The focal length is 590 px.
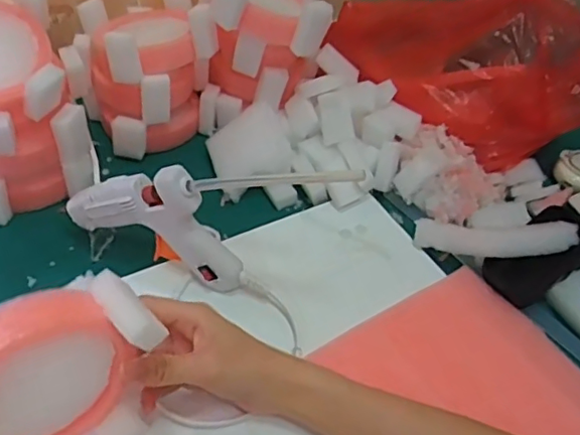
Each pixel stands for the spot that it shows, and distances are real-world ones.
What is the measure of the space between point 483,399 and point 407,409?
94 millimetres

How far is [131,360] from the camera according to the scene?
0.34 meters

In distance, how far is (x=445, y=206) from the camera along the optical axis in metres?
0.54

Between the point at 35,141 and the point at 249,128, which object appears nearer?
the point at 35,141

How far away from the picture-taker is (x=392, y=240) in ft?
1.72

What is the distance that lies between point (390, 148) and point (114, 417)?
0.34 m

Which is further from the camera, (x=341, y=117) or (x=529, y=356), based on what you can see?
(x=341, y=117)

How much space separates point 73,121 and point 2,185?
0.271ft

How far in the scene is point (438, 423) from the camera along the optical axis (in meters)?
0.35

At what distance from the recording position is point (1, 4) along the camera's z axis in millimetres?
472

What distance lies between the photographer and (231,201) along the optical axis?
1.816ft

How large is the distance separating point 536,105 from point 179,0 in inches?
14.40

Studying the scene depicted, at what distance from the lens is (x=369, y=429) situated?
36.3 cm

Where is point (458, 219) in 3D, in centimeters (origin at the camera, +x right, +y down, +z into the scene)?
(15.4, 0.1, 53.7)

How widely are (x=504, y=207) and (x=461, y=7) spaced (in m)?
0.20

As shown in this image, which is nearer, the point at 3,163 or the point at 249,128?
the point at 3,163

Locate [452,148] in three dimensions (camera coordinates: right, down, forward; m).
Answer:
(0.154, -0.066, 0.556)

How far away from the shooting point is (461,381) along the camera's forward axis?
430 mm

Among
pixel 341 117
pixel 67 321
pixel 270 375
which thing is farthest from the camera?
pixel 341 117

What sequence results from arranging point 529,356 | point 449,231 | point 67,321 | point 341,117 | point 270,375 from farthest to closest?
1. point 341,117
2. point 449,231
3. point 529,356
4. point 270,375
5. point 67,321

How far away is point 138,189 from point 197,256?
0.221 feet

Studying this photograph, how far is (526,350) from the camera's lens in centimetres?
44.3

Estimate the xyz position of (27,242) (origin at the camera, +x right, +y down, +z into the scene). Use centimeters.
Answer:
(-22.2, 2.0, 50.6)
